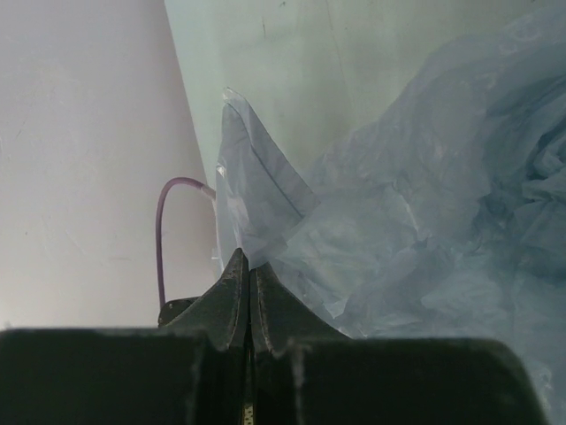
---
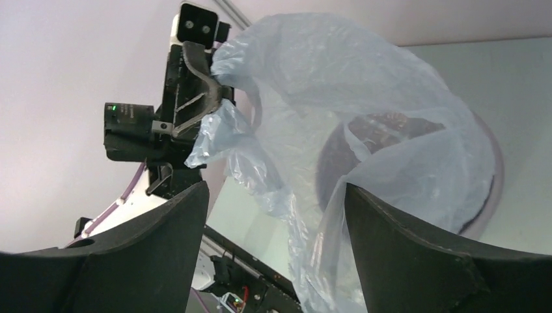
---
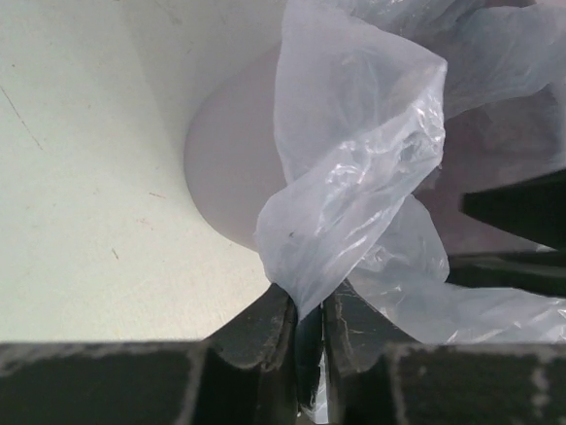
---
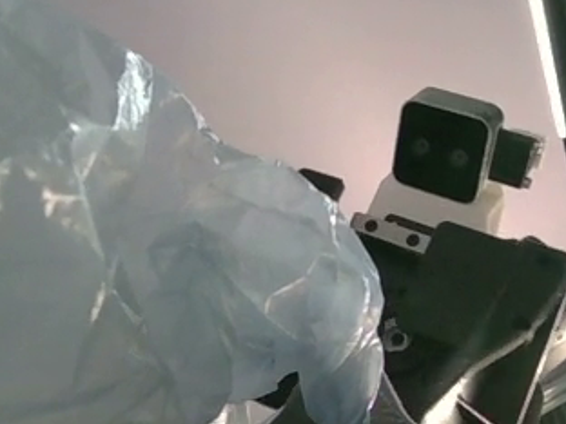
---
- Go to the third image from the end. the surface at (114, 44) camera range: 0.73 meters
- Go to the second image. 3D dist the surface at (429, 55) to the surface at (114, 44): 0.83 meters
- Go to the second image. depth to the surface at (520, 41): 0.61 meters
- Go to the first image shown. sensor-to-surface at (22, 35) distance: 0.61 meters
